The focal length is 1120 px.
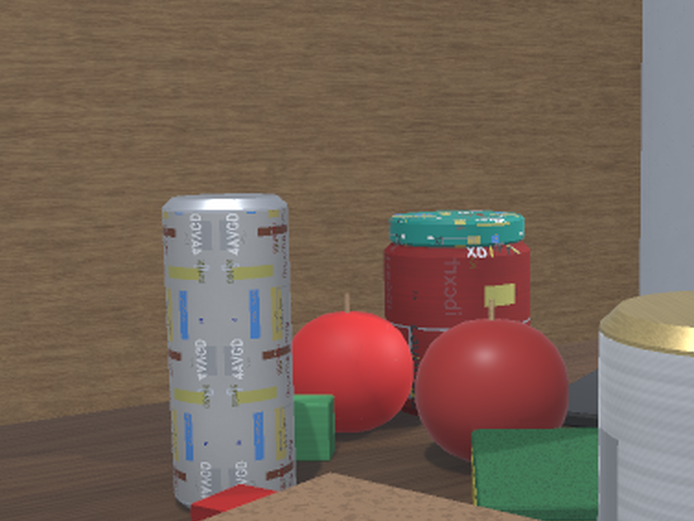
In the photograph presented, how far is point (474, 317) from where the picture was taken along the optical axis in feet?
2.01

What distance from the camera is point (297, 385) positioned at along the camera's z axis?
588mm

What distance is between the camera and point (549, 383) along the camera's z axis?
51.5cm

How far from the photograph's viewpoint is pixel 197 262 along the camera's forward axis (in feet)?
1.53

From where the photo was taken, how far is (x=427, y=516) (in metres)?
0.35

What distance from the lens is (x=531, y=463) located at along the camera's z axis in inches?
17.42

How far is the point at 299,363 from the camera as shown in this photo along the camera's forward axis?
23.11 inches

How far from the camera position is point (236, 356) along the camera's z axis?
0.47 metres
